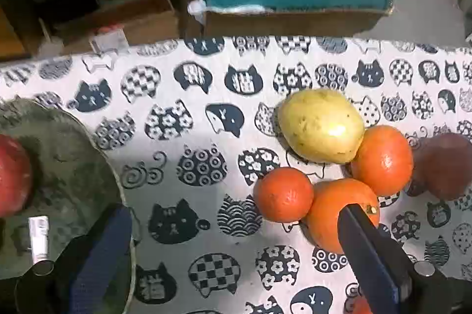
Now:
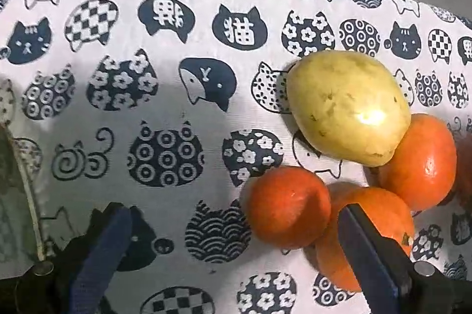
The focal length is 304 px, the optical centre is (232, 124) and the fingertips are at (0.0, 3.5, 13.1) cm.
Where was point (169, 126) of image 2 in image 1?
[203, 147]
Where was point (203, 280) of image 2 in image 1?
[231, 249]
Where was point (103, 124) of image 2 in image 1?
[158, 149]
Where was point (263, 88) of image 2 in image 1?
[263, 120]
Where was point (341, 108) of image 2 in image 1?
[311, 126]
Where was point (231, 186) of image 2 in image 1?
[246, 185]
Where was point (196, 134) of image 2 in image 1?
[220, 151]
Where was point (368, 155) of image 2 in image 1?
[335, 155]
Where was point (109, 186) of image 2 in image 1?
[165, 188]
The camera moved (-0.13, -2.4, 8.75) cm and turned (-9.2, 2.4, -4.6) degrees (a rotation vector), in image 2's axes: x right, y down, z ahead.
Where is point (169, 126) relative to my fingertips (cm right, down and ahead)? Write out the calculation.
Match in image 1: (203, 147)
Lens distortion: small
Without the rotation = (203, 147) rotated by (9.2, -2.4, 4.6) degrees = (190, 95)
Shift in y = 95 − 126 = -31 px
Pixels from centre = 95 − 124 = -29 px
Depth = (focal length × move down − pixels from centre × move ahead) / shift = (304 × (-2.4) − (-29) × 8.75) / (-31) = (-729.6 − (-253.75)) / (-31) = -475.85 / (-31) = 15.4 cm
Right of the camera = (x − centre x) × depth / focal length = (169 − 232) × 15.4 / 304 = -3.2 cm
Down from the camera = (y − centre y) × depth / focal length = (126 − 124) × 15.4 / 304 = 0.1 cm
Offset = (right, down, depth) − fingertips = (-3.2, 0.1, 15.4) − (0.0, 3.5, 13.1) = (-3.2, -3.4, 2.3) cm
Between the fingers? no
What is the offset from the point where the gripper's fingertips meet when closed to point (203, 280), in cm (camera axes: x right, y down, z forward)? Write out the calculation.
Match in image 1: (231, 249)
Lens distortion: large, but it mostly cancels out here
Without the rotation = (231, 249) rotated by (9.2, -2.4, 4.6) degrees = (211, 194)
Shift in y = 194 − 280 = -86 px
Pixels from centre = 194 − 124 = 70 px
Depth = (focal length × move down − pixels from centre × move ahead) / shift = (304 × (-2.4) − 70 × 8.75) / (-86) = (-729.6 − 612.5) / (-86) = -1342.1 / (-86) = 15.6 cm
Right of the camera ≈ -1.6 cm
Down from the camera ≈ 8.9 cm
Offset = (right, down, depth) − fingertips = (-1.6, 8.9, 15.6) − (0.0, 3.5, 13.1) = (-1.6, 5.4, 2.5) cm
Between the fingers? no
